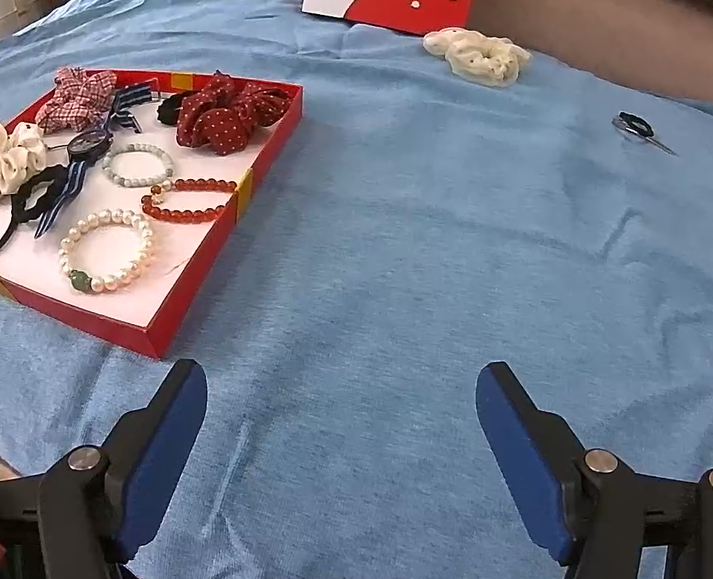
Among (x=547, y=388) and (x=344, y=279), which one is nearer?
(x=547, y=388)

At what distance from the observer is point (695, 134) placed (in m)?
0.450

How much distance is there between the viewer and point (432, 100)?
412mm

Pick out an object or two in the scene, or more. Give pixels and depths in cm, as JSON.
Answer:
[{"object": "cream scrunchie", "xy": [473, 53], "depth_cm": 45.1}]

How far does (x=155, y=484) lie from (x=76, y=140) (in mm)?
347

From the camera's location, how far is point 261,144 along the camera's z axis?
34.3cm

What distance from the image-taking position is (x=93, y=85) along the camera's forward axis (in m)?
0.343

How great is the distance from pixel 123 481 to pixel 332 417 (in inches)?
6.00

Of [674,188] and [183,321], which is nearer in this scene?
[183,321]

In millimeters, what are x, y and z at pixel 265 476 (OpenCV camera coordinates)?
(-41, 86, 194)

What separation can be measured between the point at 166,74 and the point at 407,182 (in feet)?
0.828

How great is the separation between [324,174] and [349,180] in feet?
0.066

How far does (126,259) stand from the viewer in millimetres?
256

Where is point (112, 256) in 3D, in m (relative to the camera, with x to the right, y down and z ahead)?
(-0.152, -0.018, 0.255)

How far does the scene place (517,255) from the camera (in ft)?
0.969

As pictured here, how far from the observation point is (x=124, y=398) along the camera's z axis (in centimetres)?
20.7

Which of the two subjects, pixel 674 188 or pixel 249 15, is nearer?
pixel 674 188

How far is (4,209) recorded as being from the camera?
268mm
